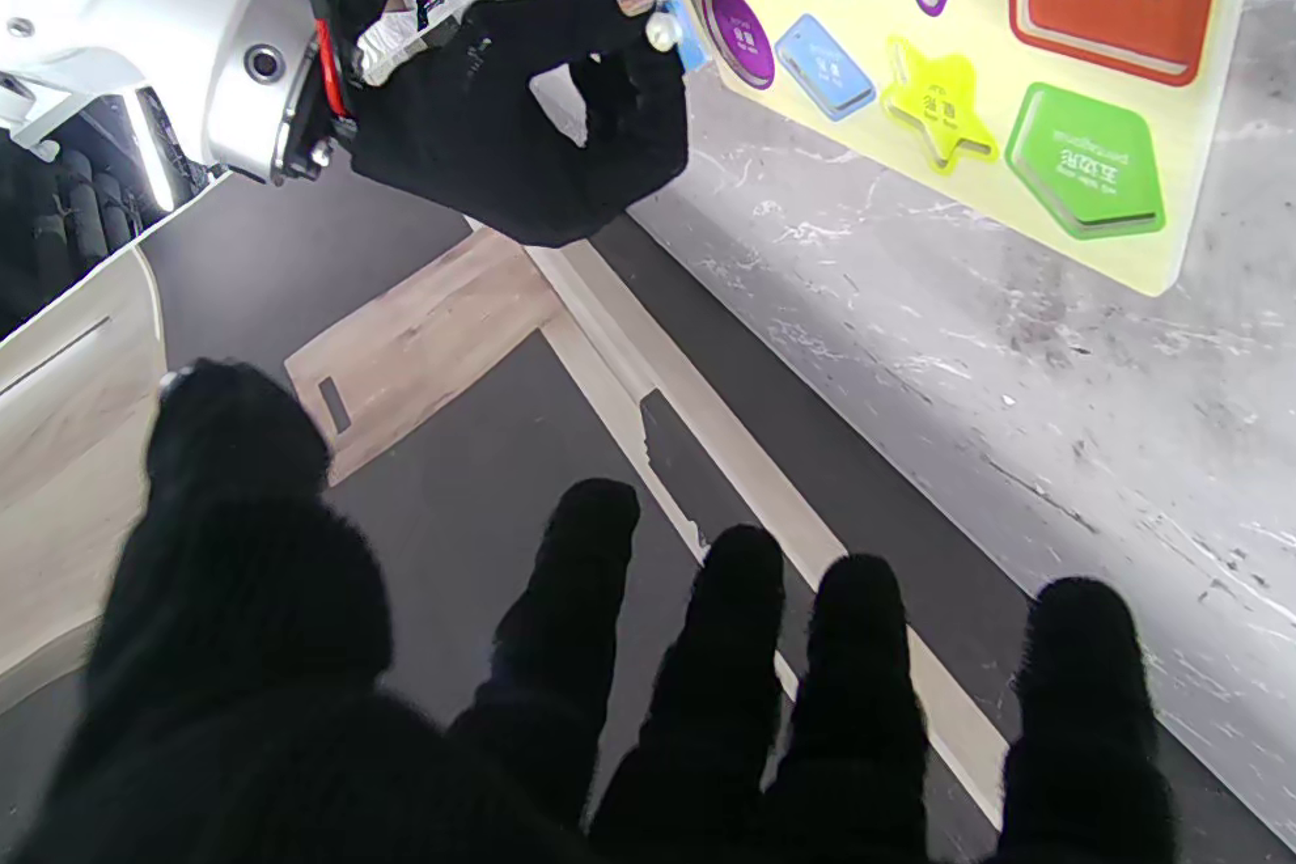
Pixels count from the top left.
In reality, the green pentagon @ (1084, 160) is 0.04 m wide.
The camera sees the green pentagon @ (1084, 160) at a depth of 0.19 m.
